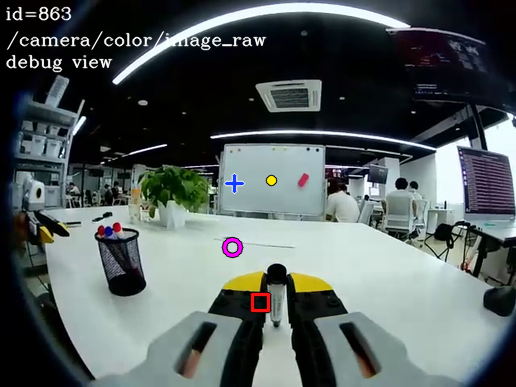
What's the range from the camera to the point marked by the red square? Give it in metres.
0.07
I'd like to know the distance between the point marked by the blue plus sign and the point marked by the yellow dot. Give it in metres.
0.34
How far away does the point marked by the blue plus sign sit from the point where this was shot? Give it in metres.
1.48
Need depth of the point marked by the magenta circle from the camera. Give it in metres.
0.51
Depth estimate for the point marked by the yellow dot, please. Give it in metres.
1.43
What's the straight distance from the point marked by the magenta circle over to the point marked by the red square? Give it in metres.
0.47
